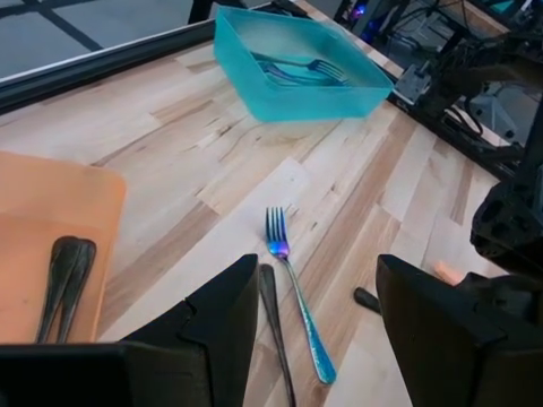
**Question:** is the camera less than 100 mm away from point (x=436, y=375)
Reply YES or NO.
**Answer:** YES

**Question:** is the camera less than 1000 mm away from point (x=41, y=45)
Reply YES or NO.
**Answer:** NO

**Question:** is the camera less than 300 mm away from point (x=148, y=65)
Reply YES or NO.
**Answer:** NO

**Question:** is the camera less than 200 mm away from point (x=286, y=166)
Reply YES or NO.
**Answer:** NO

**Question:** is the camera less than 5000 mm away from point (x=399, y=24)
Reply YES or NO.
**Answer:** YES

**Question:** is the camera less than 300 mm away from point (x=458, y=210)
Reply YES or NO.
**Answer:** NO

